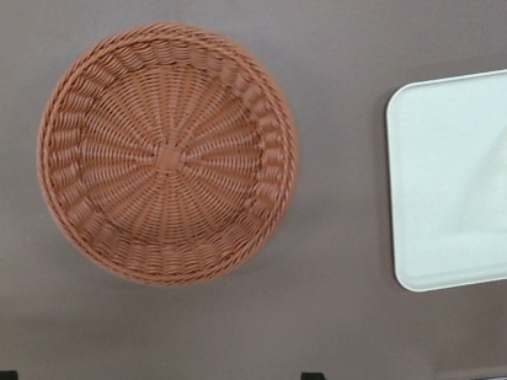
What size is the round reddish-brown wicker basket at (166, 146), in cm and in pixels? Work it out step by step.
Physical size ≈ 28.9 cm
Opposite edges: (167, 23), (167, 284)
Apparent size = 284 − 23 = 261 px
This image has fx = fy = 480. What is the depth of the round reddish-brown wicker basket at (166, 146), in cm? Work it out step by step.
Depth = focal length × physical size ÷ apparent size = 480 × 28.9 ÷ 261 = 53.1 cm
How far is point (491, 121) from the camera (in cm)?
57.7
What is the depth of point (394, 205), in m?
0.60
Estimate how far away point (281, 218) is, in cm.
54.3
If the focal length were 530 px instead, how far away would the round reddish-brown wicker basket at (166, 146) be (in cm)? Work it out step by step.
Depth = focal length × physical size ÷ apparent size = 530 × 28.9 ÷ 261 = 58.7 cm
